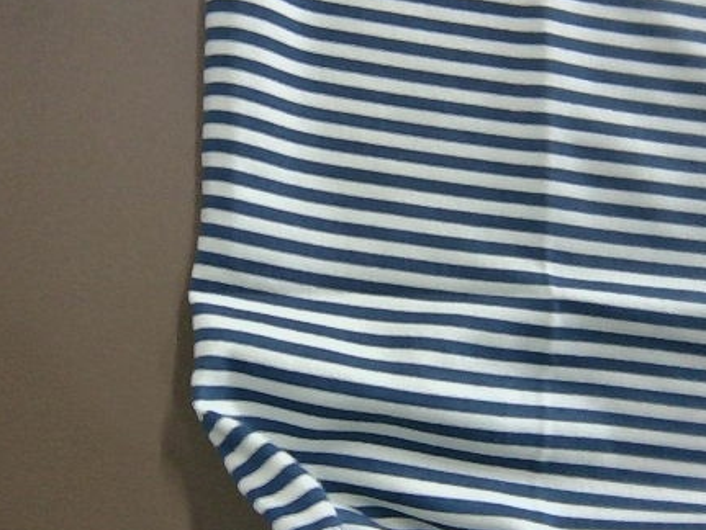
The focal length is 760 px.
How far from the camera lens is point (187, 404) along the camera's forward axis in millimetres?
167

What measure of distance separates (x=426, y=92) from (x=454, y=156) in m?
0.016

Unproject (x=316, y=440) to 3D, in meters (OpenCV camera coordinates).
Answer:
(-0.008, 0.039, 0.168)

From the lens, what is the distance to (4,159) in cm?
16.4

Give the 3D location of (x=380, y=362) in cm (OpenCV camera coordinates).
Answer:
(0.6, 2.2, 17.1)

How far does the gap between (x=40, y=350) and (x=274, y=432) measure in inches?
2.14

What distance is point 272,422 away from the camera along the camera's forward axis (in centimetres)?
16.7

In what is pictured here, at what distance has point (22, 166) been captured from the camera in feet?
0.538

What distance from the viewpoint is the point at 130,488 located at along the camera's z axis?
0.165 meters

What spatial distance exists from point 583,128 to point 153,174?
0.100 m

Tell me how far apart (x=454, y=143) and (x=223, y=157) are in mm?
53

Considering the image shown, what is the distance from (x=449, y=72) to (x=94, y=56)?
8.1cm

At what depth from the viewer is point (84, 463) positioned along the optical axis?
16.4cm

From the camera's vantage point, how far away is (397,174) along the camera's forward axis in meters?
0.175

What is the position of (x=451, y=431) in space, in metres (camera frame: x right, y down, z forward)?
(0.022, 0.037, 0.173)

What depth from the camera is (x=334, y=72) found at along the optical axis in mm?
174

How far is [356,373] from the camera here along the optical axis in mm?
170
